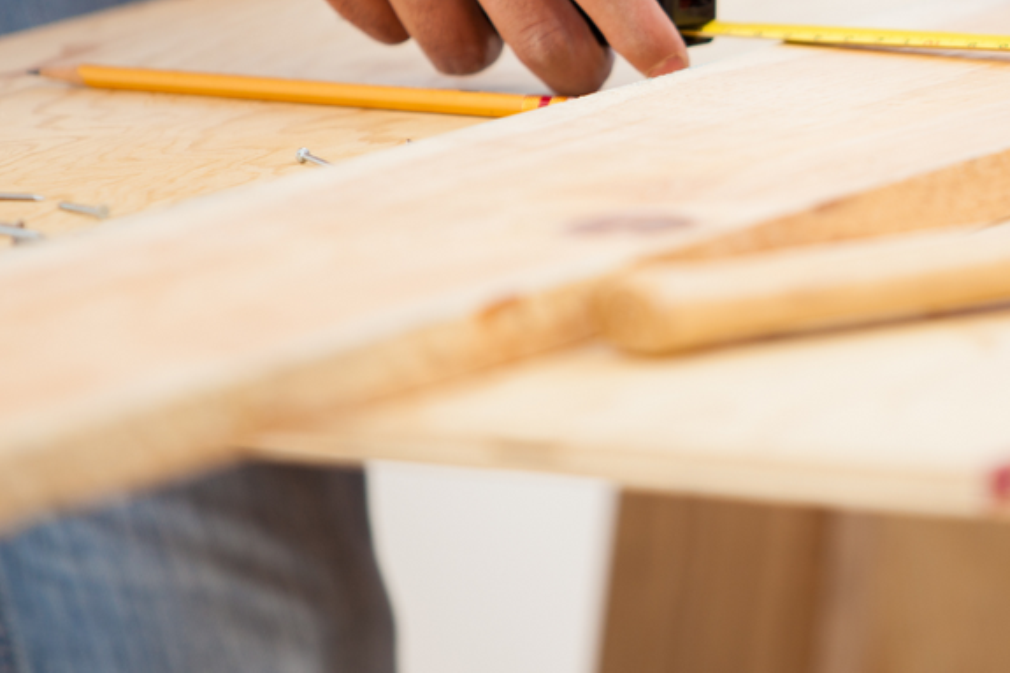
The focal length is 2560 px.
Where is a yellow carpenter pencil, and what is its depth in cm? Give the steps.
Location: (294, 92)
Edges: (37, 71), (564, 101)
Apparent size = √((564 - 37)² + (101 - 71)²) = 528 px
Actual size ≈ 18.9 cm
Distance = focal length · actual size / apparent size = 2560 · 18.9 / 528 = 91.6 cm
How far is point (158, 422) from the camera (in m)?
0.62
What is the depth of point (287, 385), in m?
0.64
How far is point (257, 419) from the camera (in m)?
0.64
